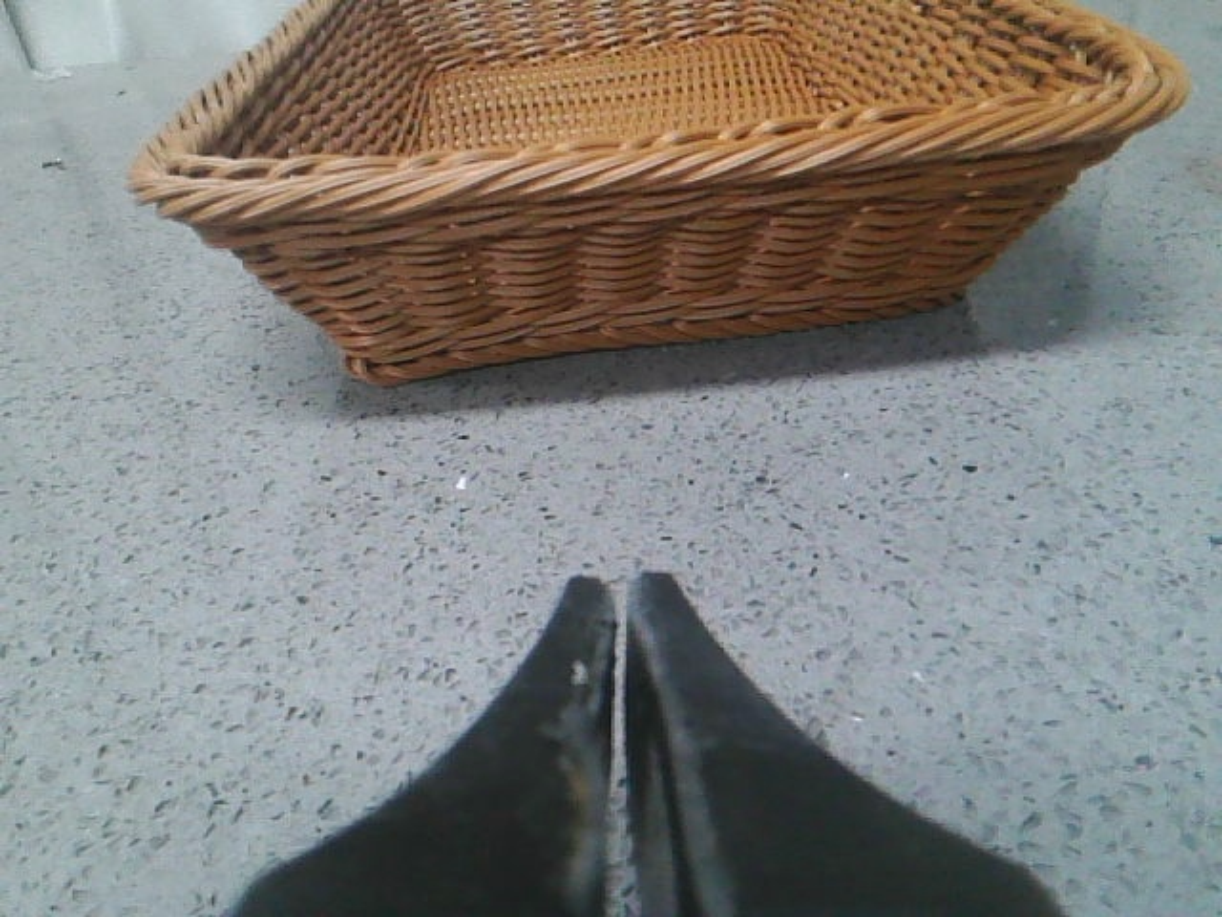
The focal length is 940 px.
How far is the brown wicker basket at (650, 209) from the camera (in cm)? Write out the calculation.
Real size ≈ 21.2 cm
Edges: (130, 192), (1066, 192)
Size in pixels = 1066 - 130 = 936 px
Distance = focal length × real size / size in pixels = 940 × 21.2 / 936 = 21.3 cm
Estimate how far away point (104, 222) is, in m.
0.376
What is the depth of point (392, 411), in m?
0.246
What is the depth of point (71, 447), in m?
0.245
